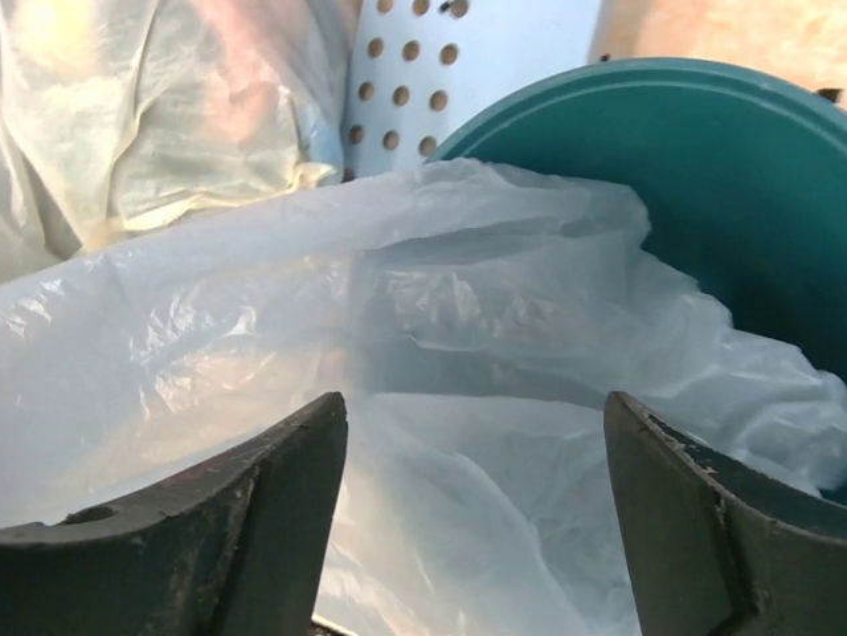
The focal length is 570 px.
In a left-right mirrored copy of this photo, which side shows the trash bin @ 843,278, left or right? left
Which way, right or left, is the wrong direction to pan the camera to centre the trash bin @ 843,278? left
